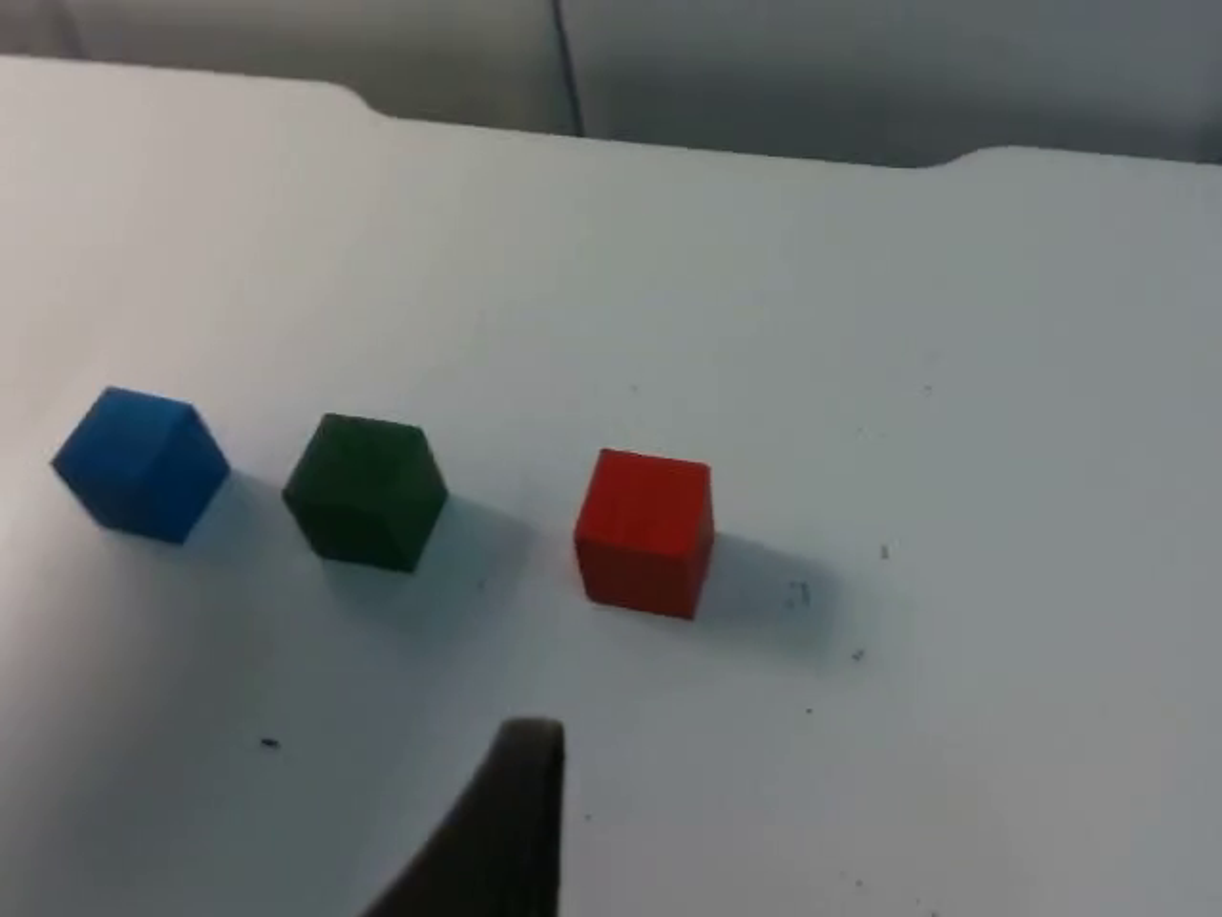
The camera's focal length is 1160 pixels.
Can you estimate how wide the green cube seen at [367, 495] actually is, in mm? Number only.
72
